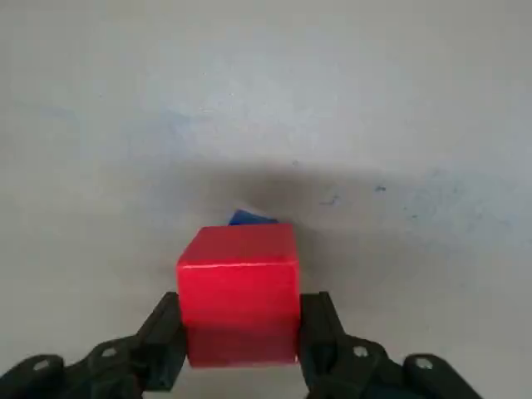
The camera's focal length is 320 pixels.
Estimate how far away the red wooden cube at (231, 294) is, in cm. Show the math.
Physical span ≈ 4.4 cm
Edge pixels: (179, 298), (299, 291)
Span in the image = √((299 − 179)² + (298 − 291)²) = 120 px
Depth = focal length × physical span ÷ span in the image = 320 × 4.4 ÷ 120 = 11.7 cm
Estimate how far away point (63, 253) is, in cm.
23.7
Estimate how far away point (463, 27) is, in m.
0.207
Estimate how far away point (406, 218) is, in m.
0.229
